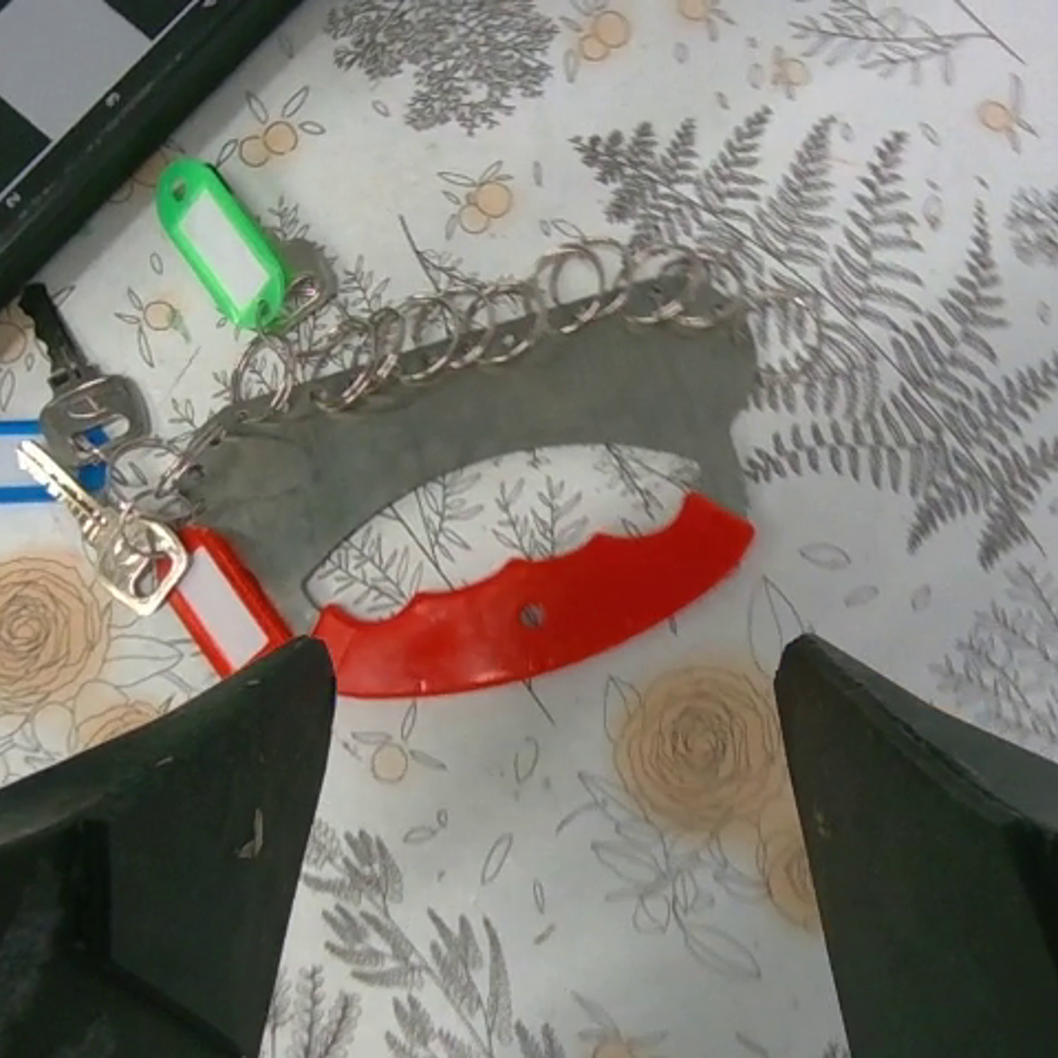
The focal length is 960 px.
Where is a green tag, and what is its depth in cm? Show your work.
Location: (214, 232)
Edge pixels: (168, 165), (274, 317)
Apparent size = sqrt((274 - 168)^2 + (317 - 165)^2) = 185 px
True size ≈ 4.9 cm
Distance from the camera = focal length * true size / apparent size = 960 * 4.9 / 185 = 25.4 cm
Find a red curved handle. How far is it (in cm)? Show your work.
Location: (492, 633)
Edge pixels: (527, 561), (560, 666)
Apparent size = sqrt((560 - 527)^2 + (666 - 561)^2) = 110 px
True size ≈ 2.7 cm
Distance from the camera = focal length * true size / apparent size = 960 * 2.7 / 110 = 23.6 cm
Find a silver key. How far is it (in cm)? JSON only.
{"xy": [98, 402], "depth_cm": 24.6}
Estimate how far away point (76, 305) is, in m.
0.252
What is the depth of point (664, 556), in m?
0.241
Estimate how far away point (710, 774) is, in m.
0.235
